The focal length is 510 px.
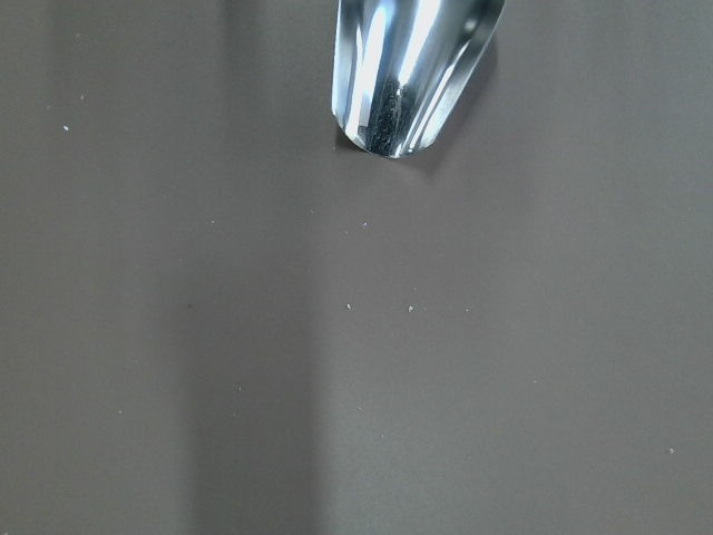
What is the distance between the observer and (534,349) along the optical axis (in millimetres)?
339

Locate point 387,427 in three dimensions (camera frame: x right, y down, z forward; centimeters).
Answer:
(1.9, 10.7, 34.3)

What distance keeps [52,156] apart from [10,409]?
0.18 meters

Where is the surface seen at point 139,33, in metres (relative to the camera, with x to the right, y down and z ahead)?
(-0.148, -0.157, 0.348)

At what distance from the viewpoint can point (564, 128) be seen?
33.8 cm

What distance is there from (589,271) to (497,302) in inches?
2.50

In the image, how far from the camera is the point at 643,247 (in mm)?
336

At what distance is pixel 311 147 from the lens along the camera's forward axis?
0.34 meters

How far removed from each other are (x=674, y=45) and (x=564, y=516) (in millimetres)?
318

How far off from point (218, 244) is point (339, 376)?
12.0 centimetres

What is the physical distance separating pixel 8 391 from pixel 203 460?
0.468ft

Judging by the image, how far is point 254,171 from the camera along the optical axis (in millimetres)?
345

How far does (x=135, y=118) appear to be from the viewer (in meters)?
0.35

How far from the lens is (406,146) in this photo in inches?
12.77

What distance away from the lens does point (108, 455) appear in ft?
1.15

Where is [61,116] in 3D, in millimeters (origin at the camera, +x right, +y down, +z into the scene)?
(-202, -102, 350)

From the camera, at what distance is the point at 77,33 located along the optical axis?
0.35m

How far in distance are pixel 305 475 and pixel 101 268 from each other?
0.20m
